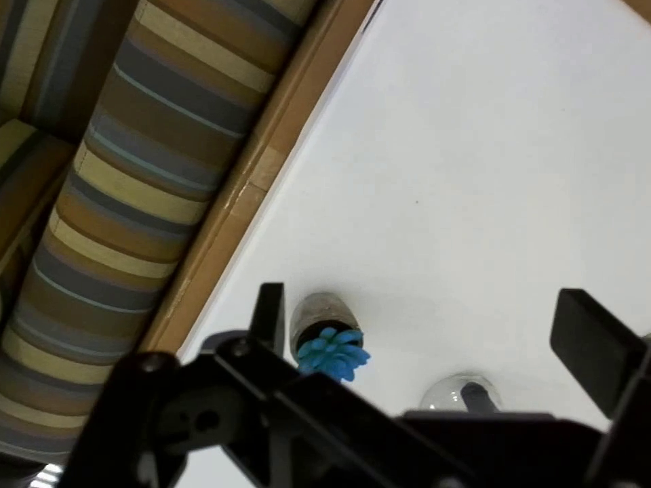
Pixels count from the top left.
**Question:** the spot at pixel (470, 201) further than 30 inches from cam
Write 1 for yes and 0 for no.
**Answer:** 0

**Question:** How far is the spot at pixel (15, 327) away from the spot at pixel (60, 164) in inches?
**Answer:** Roughly 7.3 inches

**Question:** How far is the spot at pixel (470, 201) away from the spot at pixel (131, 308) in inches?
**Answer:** Roughly 13.2 inches

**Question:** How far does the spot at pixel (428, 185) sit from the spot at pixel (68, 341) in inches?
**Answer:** Roughly 14.6 inches

